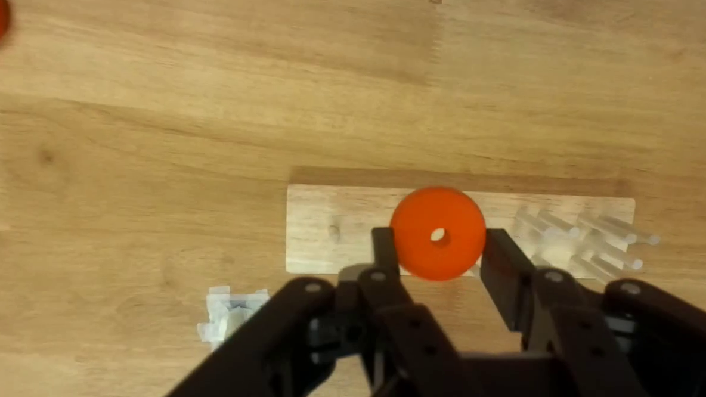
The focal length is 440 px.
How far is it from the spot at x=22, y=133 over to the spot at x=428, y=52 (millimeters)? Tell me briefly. The spot at x=22, y=133 and the spot at x=428, y=52 are 225mm apart.
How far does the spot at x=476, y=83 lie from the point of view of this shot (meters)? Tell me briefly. From the lens, the spot at x=476, y=83 is about 0.256m away.
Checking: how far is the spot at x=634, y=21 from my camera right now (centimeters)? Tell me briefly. The depth of the spot at x=634, y=21 is 25.7cm.
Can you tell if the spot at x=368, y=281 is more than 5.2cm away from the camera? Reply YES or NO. YES
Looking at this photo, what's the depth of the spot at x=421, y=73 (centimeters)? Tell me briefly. Seen from the camera, the spot at x=421, y=73 lies at a depth of 25.1cm.
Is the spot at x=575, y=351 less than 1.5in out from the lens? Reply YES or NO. NO
